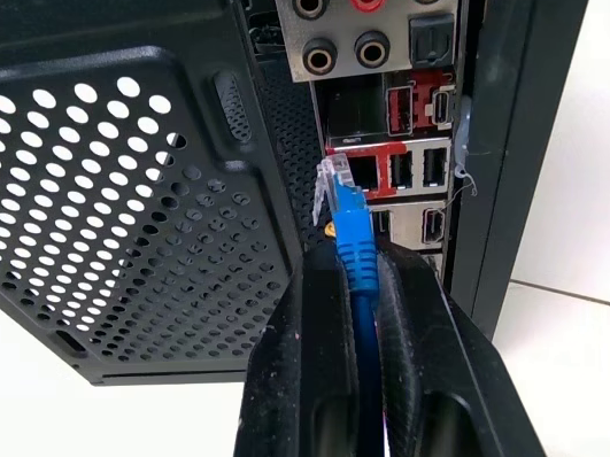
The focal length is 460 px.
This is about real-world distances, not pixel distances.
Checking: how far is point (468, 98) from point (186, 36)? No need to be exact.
About 63 millimetres
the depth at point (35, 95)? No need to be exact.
About 100 millimetres
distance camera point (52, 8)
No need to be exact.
About 86 millimetres
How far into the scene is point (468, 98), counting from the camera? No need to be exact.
About 102 millimetres
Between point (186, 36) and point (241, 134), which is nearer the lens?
Point (186, 36)
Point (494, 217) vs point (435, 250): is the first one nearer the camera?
Yes
